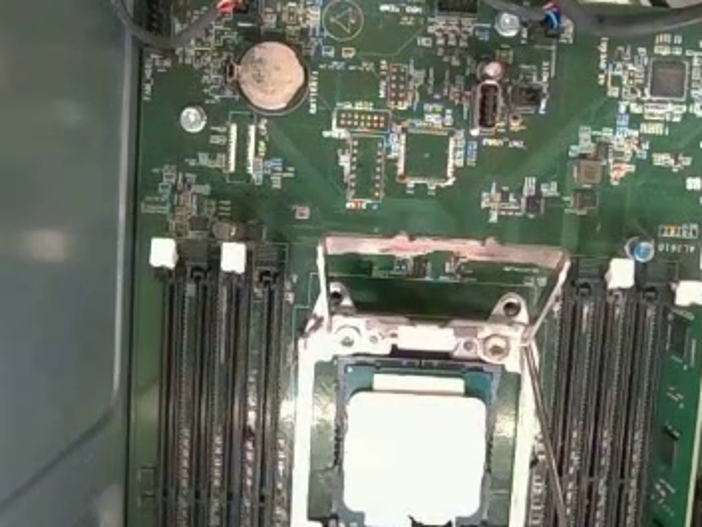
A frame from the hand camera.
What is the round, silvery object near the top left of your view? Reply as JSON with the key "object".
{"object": "coin cell battery"}
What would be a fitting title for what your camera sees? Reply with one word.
Motherboard
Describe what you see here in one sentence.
A green computer motherboard has a processor in its socket with the metal load frame raised, memory slots on both sides and a coin cell battery near the top left.
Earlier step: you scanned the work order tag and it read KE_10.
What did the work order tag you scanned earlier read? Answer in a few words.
It read KE_10
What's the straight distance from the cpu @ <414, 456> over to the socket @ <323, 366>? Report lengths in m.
0.040
